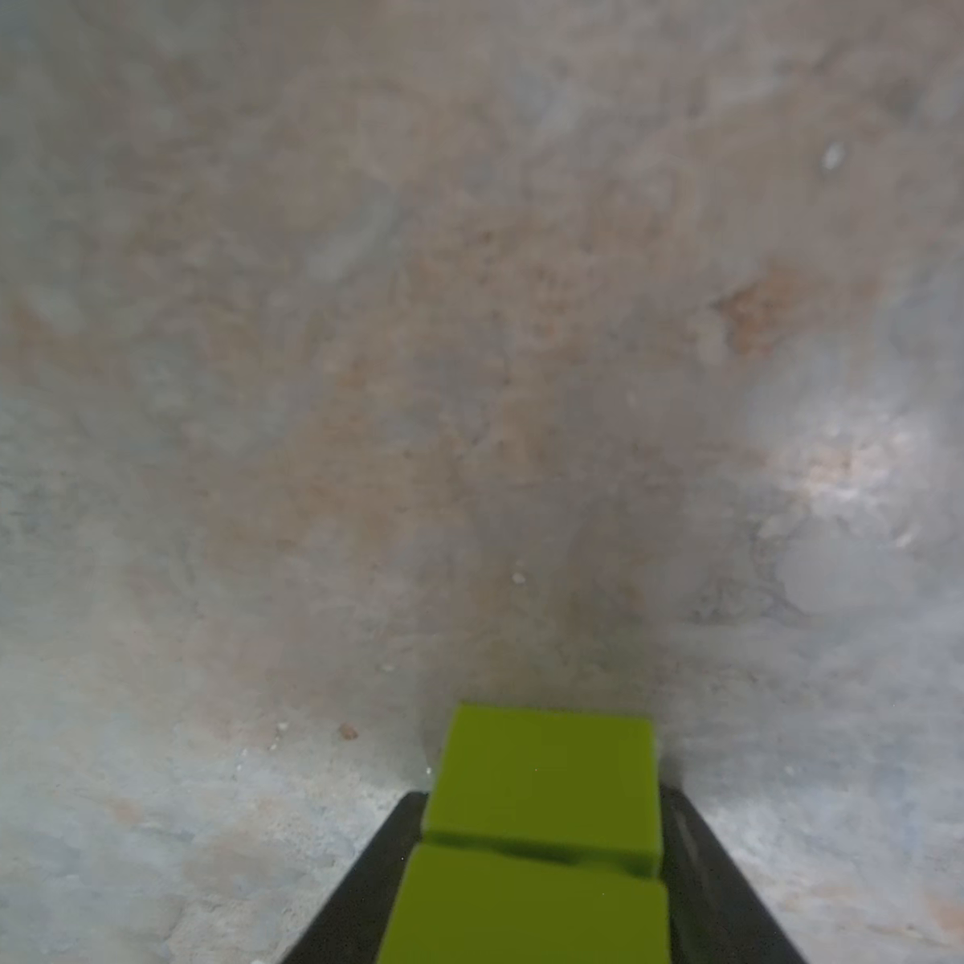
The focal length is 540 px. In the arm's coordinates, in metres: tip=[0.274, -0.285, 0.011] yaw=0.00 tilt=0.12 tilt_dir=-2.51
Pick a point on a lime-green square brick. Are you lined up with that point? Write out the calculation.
Lime-green square brick: at (484, 908)
Spot straight below the gripper: (546, 812)
Gap right in the picture ≈ -0.006 m
Gap up in the picture ≈ 0.019 m (measured in the arm's xy plane; from this camera angle, the point appears below the landing spot)
Picture right, in the arm's axes = (cos(yaw), sin(yaw)) = (cos(0.00), sin(0.00)) = (1.000, 0.000)
Picture up, in the arm's axes = (-sin(yaw), cos(yaw)) = (0.000, 1.000)
Move = gap right × picture right + gap up × picture up = -0.006 × (1.000, 0.000) + 0.019 × (0.000, 1.000) = (-0.006, 0.019) m
Target = tip + move = (0.274, -0.285) + (-0.006, 0.019) = (0.268, -0.266) m
Length of the move = √((-0.006)² + 0.019²) = 0.01992 m
Lined up (within 0.02 m)? 0.01992 < 0.02, so yes
